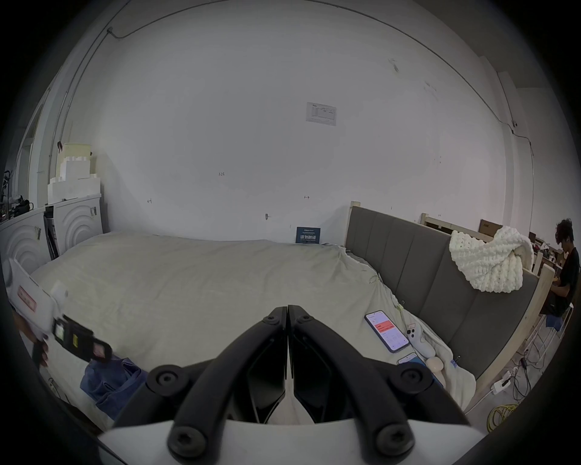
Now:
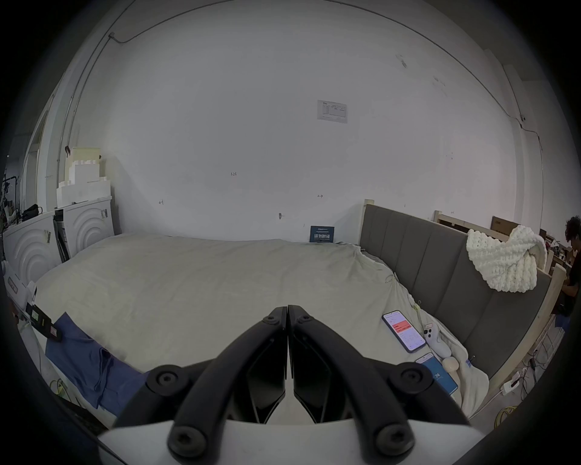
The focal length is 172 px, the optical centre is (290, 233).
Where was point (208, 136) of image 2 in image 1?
[197, 135]
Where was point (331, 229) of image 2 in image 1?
[317, 230]
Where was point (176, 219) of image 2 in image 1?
[164, 218]
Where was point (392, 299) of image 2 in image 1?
[375, 300]
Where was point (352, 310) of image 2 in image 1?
[335, 310]
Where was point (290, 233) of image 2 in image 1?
[276, 234]
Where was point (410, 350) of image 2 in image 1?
[393, 349]
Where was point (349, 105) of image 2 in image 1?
[338, 107]
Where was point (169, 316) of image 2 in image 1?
[154, 314]
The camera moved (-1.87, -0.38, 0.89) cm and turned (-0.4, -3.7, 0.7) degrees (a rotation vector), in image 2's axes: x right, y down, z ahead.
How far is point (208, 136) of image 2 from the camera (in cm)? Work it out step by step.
Match in image 1: (197, 135)
Lens distortion: too large to triangulate
Depth ≈ 102.3 cm
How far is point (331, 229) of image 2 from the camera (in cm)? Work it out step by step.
Match in image 1: (317, 230)
Lens distortion: small
Corrected for the turn = (317, 230) rotated by (0.4, 3.7, -0.7) degrees = (328, 228)
Disparity in x = 328 - 331 = -3 px, too small to triangulate
Depth ≈ 124.6 cm
